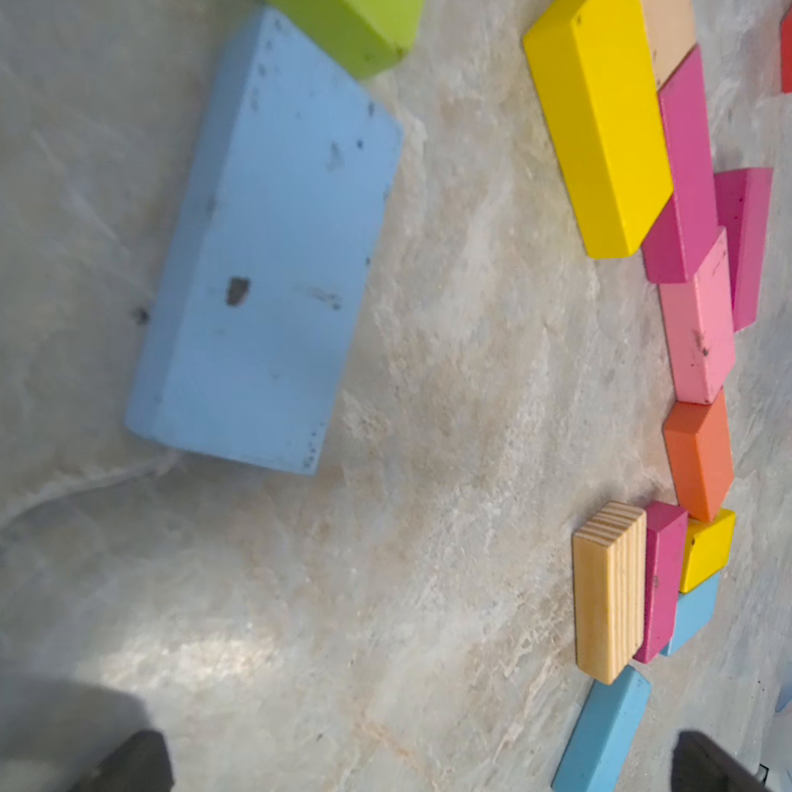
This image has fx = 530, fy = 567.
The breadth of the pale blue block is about 1.2 in.
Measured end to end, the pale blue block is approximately 2.3 in.
